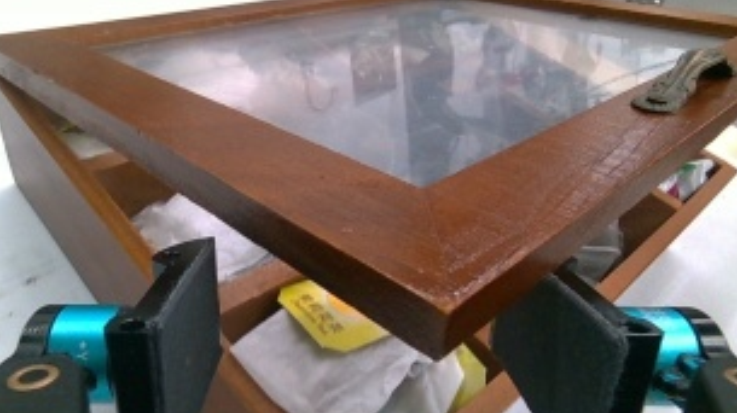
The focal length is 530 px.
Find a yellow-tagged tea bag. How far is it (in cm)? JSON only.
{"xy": [341, 329], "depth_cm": 13.0}
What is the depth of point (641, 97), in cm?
12.5
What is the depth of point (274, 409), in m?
0.113
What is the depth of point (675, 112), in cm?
11.5
